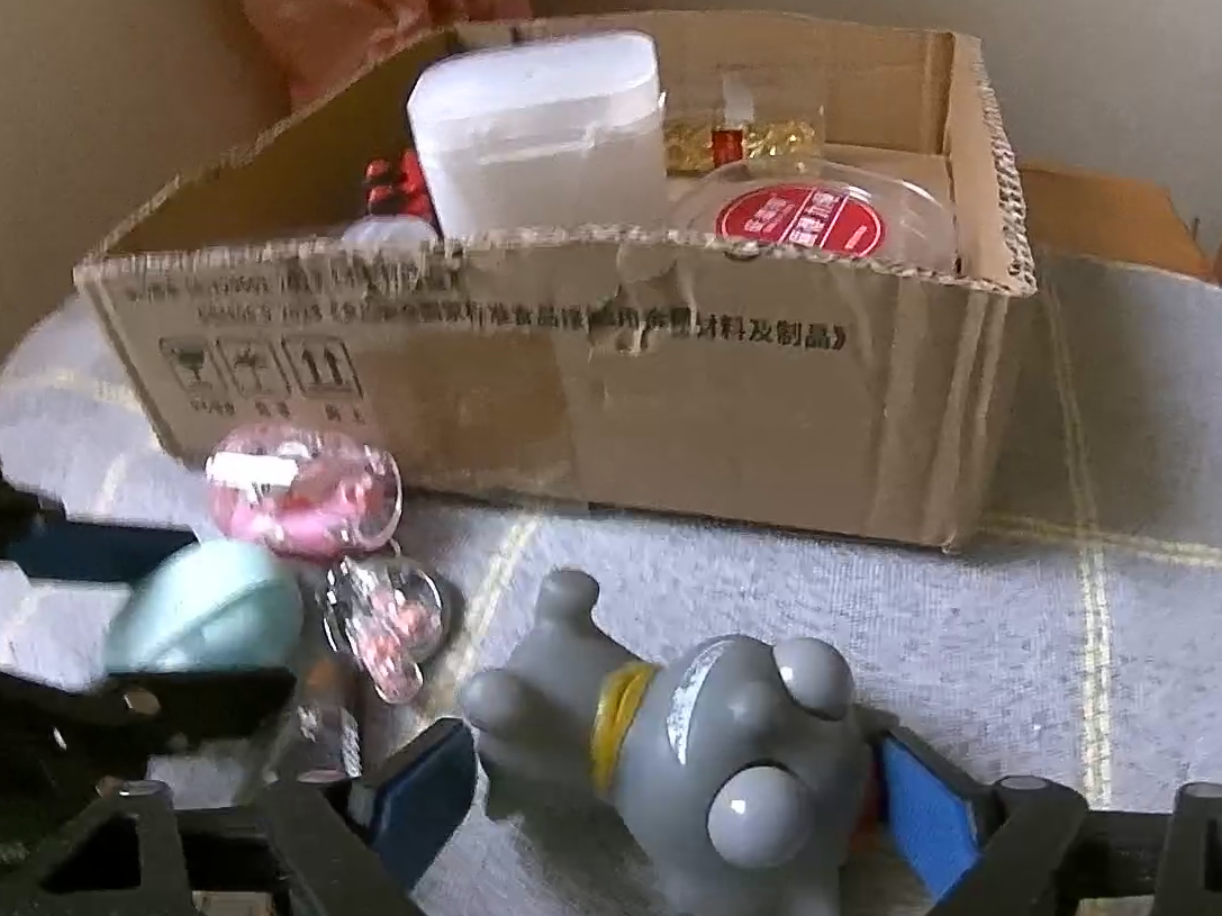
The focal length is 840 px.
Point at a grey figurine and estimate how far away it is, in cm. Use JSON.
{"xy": [733, 759], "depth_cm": 11.7}
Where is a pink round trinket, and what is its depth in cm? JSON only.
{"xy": [289, 490], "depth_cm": 20.3}
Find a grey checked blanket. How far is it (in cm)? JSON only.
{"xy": [1164, 607], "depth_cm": 18.8}
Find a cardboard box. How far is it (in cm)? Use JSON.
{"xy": [639, 369], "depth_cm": 17.7}
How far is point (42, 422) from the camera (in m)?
0.265
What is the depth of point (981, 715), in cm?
17.4
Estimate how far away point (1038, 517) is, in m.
0.210
